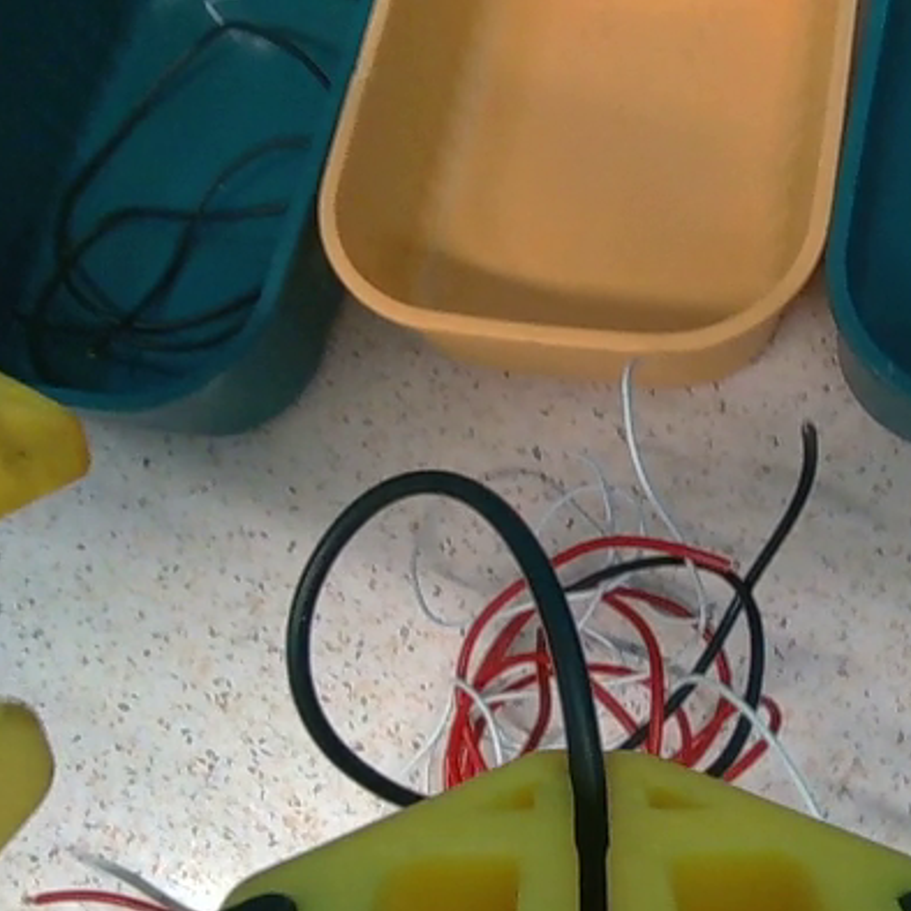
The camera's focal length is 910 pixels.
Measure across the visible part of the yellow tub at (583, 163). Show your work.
True span ~ 16.3 cm
Opposite edges: (349, 94), (838, 151)
Span in the image = sqrt((838 - 349)**2 + (151 - 94)**2) = 492 px
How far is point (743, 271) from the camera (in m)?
0.335
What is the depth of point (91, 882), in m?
0.307
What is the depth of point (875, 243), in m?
0.330
